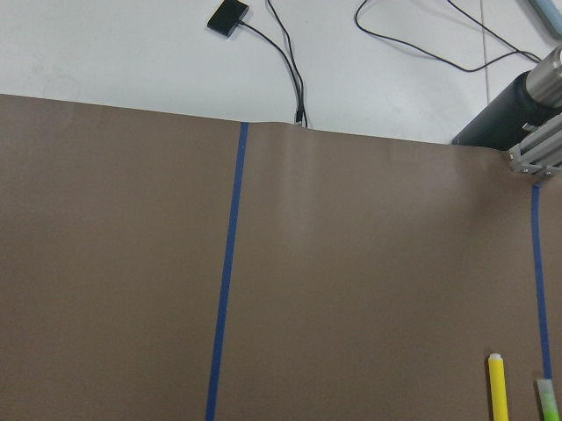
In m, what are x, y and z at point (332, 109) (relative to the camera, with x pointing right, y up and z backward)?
(0.083, 0.167, -0.661)

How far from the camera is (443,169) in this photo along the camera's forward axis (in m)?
0.55

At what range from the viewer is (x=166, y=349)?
482 mm

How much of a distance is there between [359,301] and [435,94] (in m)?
0.39

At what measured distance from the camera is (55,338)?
478 mm

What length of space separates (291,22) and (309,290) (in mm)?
461

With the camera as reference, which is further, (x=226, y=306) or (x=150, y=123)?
(x=150, y=123)

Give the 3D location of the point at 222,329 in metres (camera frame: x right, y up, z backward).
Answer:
(-0.070, -0.141, -0.490)

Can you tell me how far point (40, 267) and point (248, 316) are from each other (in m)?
0.26

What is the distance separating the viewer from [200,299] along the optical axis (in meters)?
0.50

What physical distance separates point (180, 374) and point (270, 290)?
0.14 m

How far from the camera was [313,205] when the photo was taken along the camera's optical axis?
52.9 cm

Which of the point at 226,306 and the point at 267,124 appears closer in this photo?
the point at 226,306

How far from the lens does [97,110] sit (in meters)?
0.54

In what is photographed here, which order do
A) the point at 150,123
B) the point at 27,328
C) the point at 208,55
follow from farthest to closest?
the point at 208,55
the point at 150,123
the point at 27,328

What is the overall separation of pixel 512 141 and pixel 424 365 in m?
0.33

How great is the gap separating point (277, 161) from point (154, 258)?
200 mm

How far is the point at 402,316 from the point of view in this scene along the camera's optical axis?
505 millimetres

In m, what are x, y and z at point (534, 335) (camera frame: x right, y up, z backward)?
(0.318, -0.155, -0.509)

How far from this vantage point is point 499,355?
500 millimetres

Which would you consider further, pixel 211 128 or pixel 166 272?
pixel 211 128

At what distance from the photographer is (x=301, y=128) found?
21.72 inches

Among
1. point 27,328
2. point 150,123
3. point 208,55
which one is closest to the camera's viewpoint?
point 27,328
